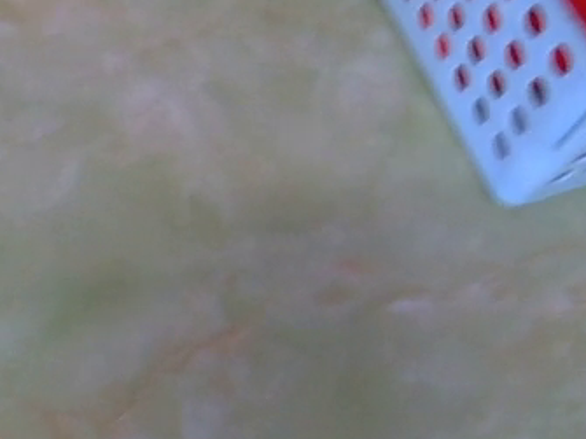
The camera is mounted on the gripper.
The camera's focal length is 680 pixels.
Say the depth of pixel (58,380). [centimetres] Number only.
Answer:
19.5
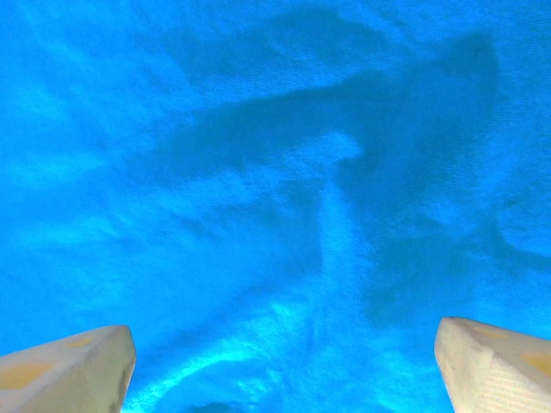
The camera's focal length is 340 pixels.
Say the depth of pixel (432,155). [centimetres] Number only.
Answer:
11.1
